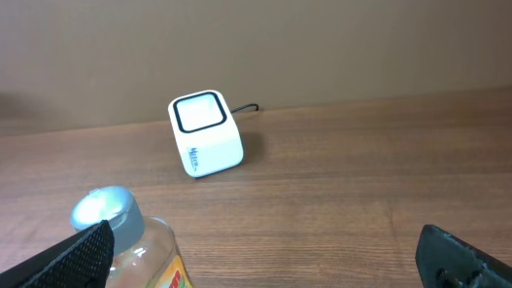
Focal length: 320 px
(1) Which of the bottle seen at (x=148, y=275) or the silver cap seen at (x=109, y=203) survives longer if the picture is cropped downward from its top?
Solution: the bottle
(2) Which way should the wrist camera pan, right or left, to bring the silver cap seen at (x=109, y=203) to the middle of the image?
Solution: left
